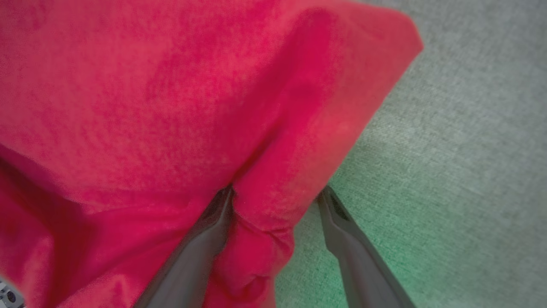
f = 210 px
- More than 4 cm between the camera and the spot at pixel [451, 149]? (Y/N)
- Y.
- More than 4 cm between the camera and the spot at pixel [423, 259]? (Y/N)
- Y.
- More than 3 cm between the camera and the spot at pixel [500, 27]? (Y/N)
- Y.
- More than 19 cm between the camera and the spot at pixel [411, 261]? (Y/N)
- N.
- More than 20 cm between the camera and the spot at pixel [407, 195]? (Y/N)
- N.
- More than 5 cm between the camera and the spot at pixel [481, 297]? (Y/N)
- Y.
